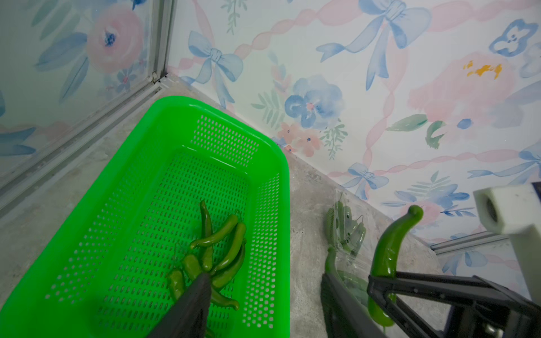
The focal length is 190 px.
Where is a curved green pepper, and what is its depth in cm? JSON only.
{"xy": [209, 241], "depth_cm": 29.9}
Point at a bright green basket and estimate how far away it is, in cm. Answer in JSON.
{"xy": [93, 288], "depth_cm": 22.9}
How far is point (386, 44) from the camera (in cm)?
40.0
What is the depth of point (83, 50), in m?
0.30
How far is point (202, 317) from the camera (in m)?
0.08
